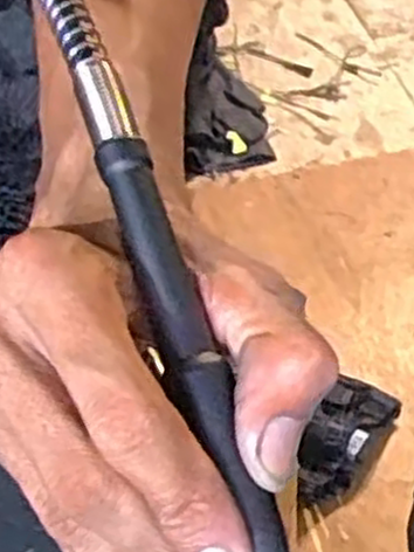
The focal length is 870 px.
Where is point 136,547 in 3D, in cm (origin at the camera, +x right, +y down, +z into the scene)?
(-1.8, 6.6, 20.7)

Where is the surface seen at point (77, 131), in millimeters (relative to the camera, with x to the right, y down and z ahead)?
(-43, -47, 306)

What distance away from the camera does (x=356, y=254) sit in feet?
6.15

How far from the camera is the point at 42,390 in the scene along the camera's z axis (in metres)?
0.21

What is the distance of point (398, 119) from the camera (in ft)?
7.40

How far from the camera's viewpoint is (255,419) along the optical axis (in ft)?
0.69

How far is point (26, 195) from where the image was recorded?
1.52m

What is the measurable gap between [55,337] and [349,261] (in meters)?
1.69

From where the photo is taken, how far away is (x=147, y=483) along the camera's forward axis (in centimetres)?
19.7

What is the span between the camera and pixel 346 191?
2.06m

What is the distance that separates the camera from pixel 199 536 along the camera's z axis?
200 millimetres

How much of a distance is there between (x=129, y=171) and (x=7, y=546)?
0.12 meters

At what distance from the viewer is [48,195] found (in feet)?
1.00

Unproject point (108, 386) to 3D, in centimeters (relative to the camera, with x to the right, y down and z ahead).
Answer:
(-2.2, 2.5, 19.7)
